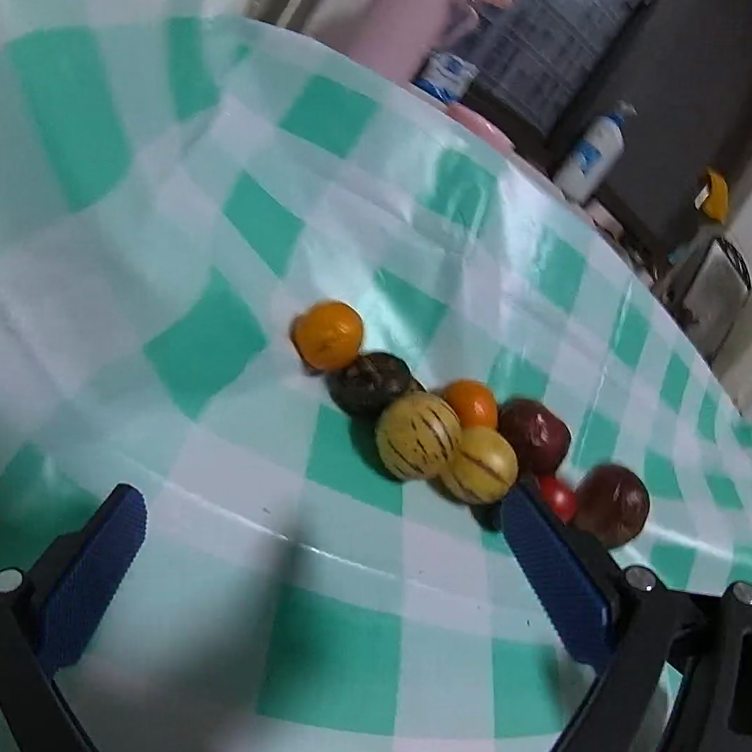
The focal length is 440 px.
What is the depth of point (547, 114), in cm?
87.4
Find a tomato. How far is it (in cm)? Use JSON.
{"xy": [557, 493], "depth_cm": 25.3}
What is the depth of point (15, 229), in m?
0.095
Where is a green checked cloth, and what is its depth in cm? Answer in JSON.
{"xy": [57, 199], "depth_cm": 10.0}
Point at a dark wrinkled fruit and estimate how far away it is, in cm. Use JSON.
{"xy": [376, 377], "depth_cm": 23.9}
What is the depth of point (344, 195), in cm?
28.5
